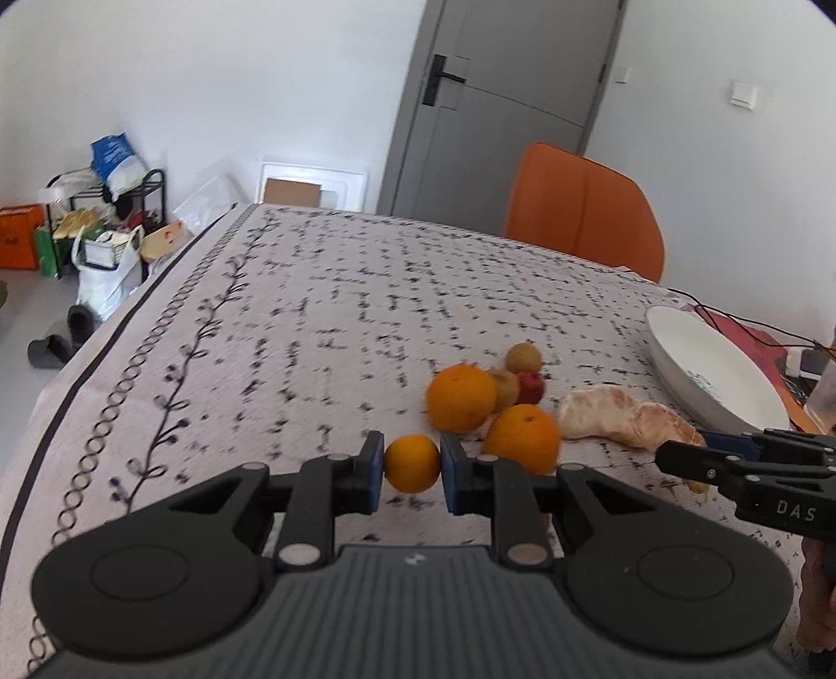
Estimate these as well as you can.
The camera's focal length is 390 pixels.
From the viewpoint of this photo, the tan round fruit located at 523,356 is 10 inches away.
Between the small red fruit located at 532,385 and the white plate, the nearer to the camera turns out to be the small red fruit.
